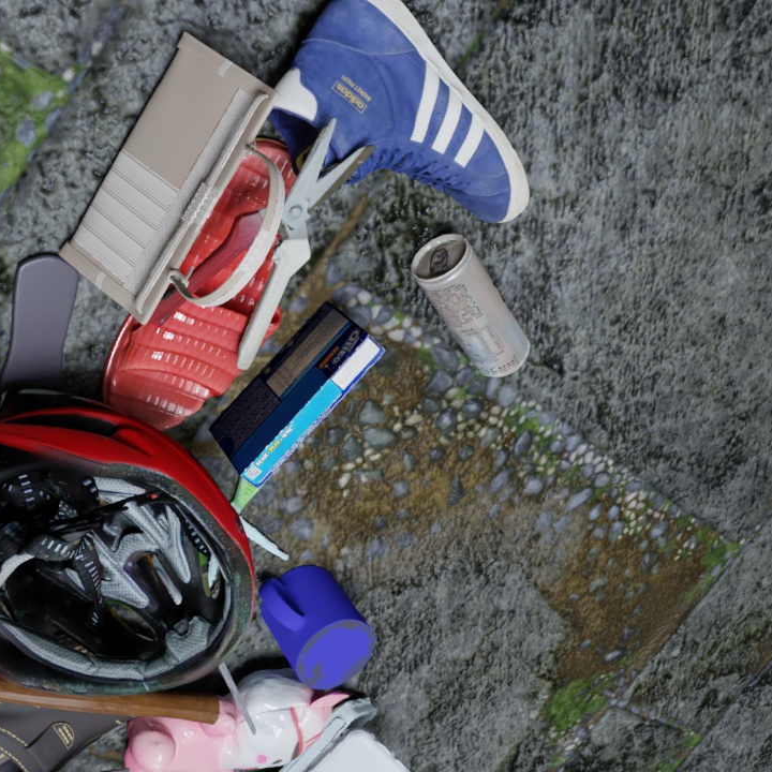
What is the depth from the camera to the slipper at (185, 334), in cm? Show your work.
Edge pixels: (287, 151), (103, 401)
Real size parallel to the image plane ≈ 23.4 cm
Size in pixels = √((287 - 103)² + (401 - 151)²) = 310 px
Focal length ≈ 980 px
Depth = focal length × real size / size in pixels = 980 × 23.4 / 310 = 74.0 cm
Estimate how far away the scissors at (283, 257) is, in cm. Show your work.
Edge pixels: (366, 146), (237, 370)
Real size parallel to the image plane ≈ 17.9 cm
Size in pixels = √((366 - 237)² + (370 - 146)²) = 258 px
Depth = focal length × real size / size in pixels = 980 × 17.9 / 258 = 68.0 cm
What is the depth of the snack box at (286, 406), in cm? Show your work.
Edge pixels: (358, 324), (230, 461)
Real size parallel to the image plane ≈ 15.1 cm
Size in pixels = √((358 - 230)² + (461 - 324)²) = 187 px
Depth = focal length × real size / size in pixels = 980 × 15.1 / 187 = 79.1 cm
